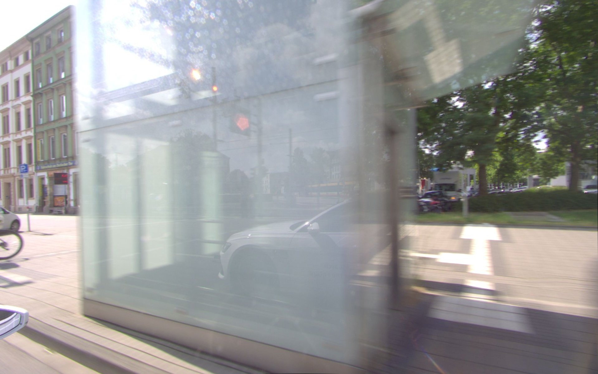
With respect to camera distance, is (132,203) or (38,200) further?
(38,200)

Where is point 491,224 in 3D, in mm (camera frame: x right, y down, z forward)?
(6802, 1071, 10838)

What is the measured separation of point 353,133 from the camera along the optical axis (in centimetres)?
202

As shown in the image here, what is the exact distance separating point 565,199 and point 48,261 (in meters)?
27.1

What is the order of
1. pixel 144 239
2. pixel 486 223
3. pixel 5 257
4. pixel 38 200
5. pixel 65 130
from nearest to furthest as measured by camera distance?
pixel 144 239 → pixel 5 257 → pixel 486 223 → pixel 65 130 → pixel 38 200

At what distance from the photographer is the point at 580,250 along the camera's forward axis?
6959 mm

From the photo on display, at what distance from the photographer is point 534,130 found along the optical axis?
84.7 feet

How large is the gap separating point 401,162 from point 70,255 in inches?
334

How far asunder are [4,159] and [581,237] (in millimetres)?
49685

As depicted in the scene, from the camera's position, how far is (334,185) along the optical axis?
84.4 inches

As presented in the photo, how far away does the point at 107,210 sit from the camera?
132 inches

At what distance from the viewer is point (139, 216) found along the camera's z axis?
3118mm

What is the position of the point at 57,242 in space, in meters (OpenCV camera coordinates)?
(-8.42, 1.65, 10.64)

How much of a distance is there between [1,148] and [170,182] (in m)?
47.5

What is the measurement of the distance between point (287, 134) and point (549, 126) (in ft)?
116

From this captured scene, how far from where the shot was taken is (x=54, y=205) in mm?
29506

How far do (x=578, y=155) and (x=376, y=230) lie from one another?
22147 mm

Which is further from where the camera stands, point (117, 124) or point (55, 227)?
point (55, 227)

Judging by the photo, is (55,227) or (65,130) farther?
(65,130)

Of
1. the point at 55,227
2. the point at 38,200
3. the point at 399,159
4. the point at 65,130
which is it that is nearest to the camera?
the point at 399,159

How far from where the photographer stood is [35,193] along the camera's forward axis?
3125 centimetres

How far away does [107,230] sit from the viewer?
336cm

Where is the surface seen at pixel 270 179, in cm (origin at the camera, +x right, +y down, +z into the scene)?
(-22, -9, 237)
